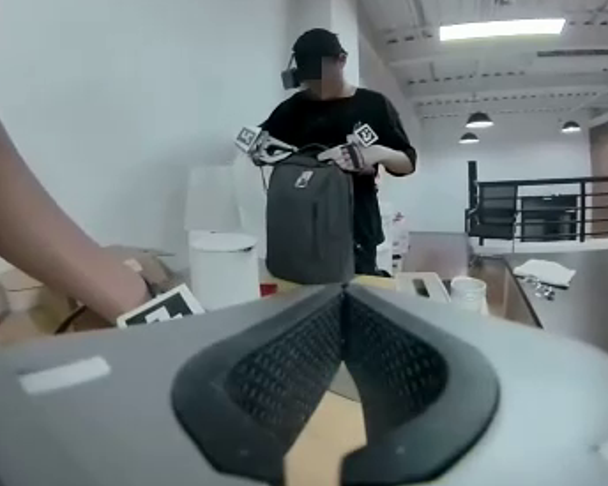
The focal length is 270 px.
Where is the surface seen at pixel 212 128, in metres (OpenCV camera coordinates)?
(-0.390, -0.452, 1.016)

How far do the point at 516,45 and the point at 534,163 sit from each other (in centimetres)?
281.0

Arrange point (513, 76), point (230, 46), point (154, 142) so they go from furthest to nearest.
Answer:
point (513, 76) → point (230, 46) → point (154, 142)

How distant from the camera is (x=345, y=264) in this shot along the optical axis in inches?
30.87

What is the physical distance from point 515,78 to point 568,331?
5.215 metres

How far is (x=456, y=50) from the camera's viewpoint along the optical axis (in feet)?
8.233

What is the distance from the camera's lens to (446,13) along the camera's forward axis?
197.9 cm

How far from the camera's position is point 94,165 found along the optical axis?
673 millimetres

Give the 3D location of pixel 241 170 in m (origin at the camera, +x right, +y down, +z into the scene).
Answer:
(-0.296, -0.322, 1.200)

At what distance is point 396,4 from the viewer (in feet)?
6.397

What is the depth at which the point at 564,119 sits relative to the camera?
336.4cm

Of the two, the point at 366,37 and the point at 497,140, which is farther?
the point at 497,140

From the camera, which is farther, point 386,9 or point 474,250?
point 474,250

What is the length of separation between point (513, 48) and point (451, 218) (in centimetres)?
350.3

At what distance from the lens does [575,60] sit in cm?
195.8

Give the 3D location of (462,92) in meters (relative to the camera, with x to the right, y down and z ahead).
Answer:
(2.927, -2.637, 3.811)

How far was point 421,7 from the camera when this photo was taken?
6.400 feet

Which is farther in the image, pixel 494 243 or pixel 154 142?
pixel 494 243

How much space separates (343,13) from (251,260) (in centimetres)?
187.1

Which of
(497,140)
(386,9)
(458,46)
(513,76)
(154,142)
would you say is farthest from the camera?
(497,140)

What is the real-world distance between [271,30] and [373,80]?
226.3cm

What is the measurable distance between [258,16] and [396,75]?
3779 millimetres

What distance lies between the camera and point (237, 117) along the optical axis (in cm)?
111.8
